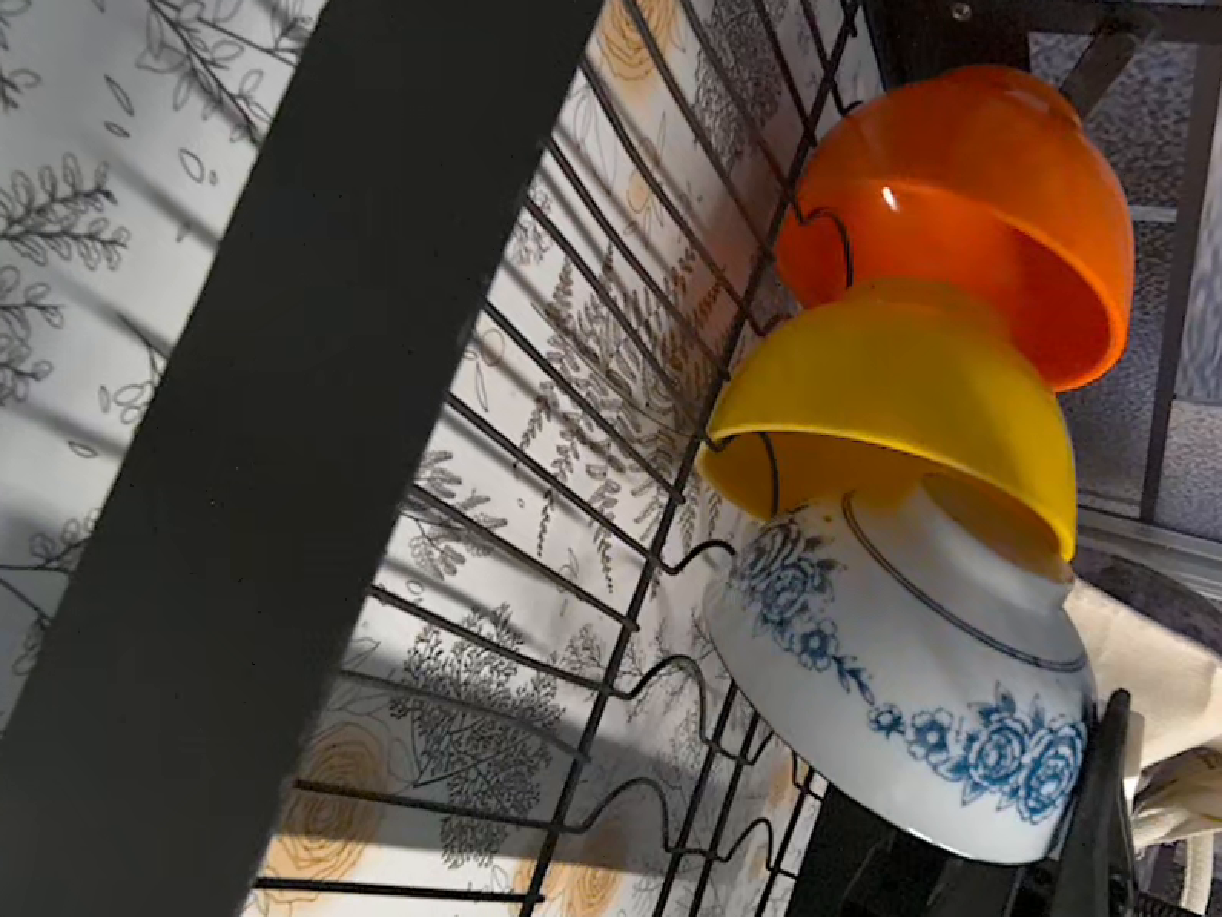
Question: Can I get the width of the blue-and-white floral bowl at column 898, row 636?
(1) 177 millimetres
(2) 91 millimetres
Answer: 2

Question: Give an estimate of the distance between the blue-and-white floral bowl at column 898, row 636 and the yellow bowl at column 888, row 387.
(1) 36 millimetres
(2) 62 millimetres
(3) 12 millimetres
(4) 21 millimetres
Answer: 2

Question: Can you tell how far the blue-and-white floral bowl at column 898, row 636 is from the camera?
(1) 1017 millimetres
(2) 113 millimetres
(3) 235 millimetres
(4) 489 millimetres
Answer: 3

